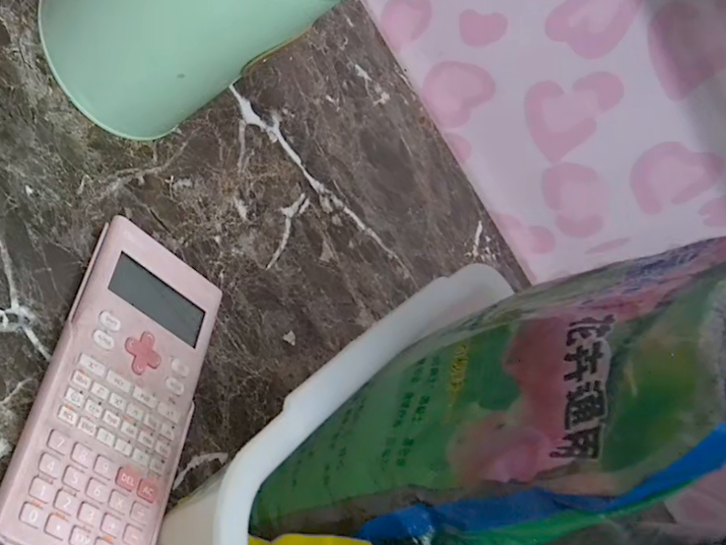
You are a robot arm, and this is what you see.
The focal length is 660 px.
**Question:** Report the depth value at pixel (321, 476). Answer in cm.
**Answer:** 27.7 cm

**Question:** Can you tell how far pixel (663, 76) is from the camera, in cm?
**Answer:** 60.9 cm

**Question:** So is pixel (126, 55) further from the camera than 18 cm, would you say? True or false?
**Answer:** True

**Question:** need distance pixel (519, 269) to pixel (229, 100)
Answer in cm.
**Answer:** 36.2 cm

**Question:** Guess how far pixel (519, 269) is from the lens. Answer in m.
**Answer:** 0.700 m

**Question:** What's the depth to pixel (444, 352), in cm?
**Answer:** 29.6 cm

